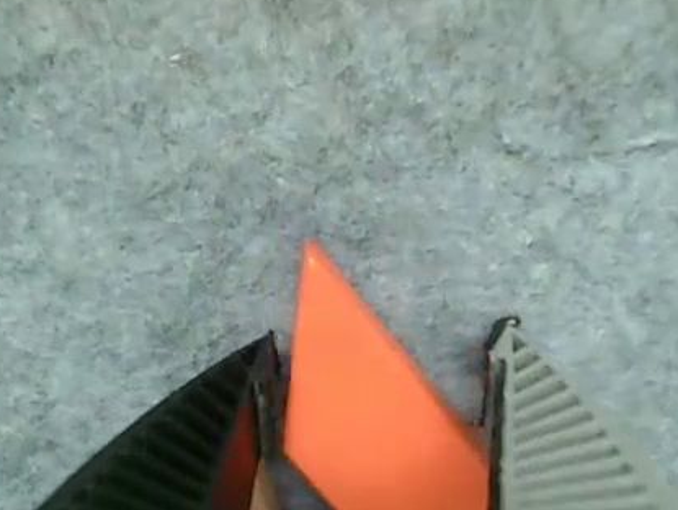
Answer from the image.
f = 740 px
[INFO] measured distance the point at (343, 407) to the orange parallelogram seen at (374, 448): 0.3 inches.
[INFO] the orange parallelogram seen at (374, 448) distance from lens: 4.5 inches.
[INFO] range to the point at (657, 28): 4.0 inches.
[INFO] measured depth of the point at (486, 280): 4.5 inches.
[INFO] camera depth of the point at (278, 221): 4.3 inches.
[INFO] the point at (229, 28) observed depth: 4.0 inches.
